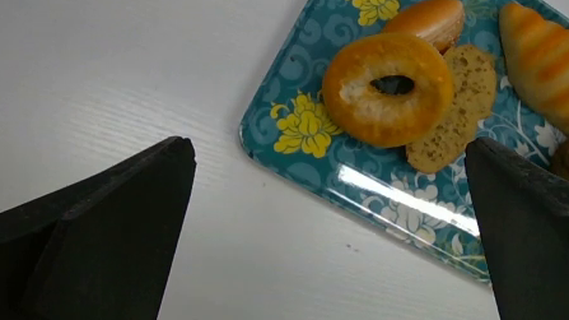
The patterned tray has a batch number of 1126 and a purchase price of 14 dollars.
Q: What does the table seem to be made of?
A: It seems to be made of pale, white-finished wood.
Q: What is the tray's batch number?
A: The tray's batch number is 1126.
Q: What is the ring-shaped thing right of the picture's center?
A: It is a bagel.
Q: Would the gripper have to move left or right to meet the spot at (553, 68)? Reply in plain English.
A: That's right.
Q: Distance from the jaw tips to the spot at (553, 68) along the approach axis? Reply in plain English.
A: 20.1 centimeters along the approach axis.
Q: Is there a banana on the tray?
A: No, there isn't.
